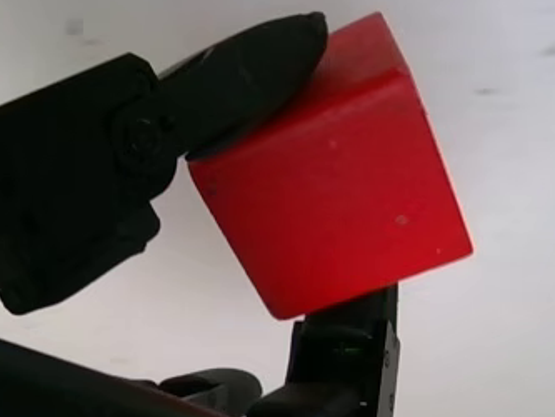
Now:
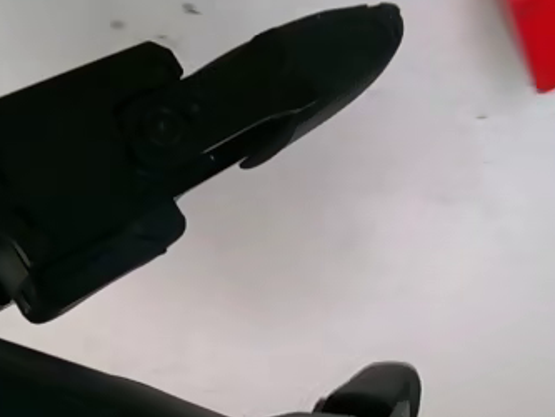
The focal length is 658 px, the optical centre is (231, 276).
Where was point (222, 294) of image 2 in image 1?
[179, 291]
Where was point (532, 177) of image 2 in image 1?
[541, 177]
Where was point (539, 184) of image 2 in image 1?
[548, 185]
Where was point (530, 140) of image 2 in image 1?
[540, 133]
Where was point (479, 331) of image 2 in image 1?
[472, 344]
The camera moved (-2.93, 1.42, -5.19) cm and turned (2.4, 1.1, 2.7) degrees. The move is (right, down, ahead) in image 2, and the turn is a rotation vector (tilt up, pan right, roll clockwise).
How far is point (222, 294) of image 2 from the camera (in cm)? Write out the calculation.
Match in image 1: (179, 291)
Lens distortion: small
With the camera's turn undone = (179, 291) rotated by (-2.4, -1.1, -2.7) degrees = (168, 321)
Disparity in x = 168 - 222 = -54 px
Pixels from centre = 168 - 231 = -63 px
Depth = (focal length × move right - pixels from centre × move ahead) / disparity = (658 × (-2.93) - (-63) × (-5.19)) / (-54) = (-1927.94 - 326.97) / (-54) = -2254.91 / (-54) = 41.8 cm
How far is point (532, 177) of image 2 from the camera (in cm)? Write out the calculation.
Match in image 1: (541, 177)
Lens distortion: small
With the camera's turn undone = (541, 177) rotated by (-2.4, -1.1, -2.7) degrees = (520, 192)
Disparity in y = 192 - 177 = 15 px
Pixels from centre = 192 - 276 = -84 px
Depth = (focal length × move down - pixels from centre × move ahead) / disparity = (658 × 1.42 - (-84) × (-5.19)) / 15 = (934.36 - 435.96) / 15 = 498.4 / 15 = 33.2 cm
